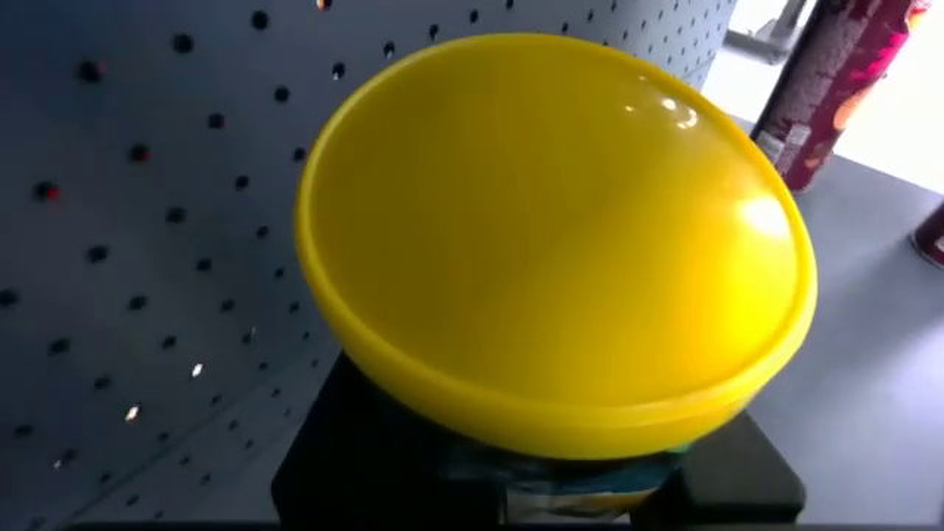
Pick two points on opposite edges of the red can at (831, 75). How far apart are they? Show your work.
Real size ≈ 5.8 cm
Endpoints: (795, 51), (864, 97)
Size in pixels = √((864 - 795)² + (97 - 51)²) = 83 px
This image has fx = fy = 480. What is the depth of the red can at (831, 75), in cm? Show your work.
Depth = focal length · real size / size in pixels = 480 · 5.8 / 83 = 33.5 cm
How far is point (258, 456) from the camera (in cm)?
27.6
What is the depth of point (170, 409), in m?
0.223
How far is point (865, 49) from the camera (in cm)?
32.3
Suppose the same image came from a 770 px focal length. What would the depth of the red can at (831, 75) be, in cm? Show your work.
Depth = focal length · real size / size in pixels = 770 · 5.8 / 83 = 53.8 cm
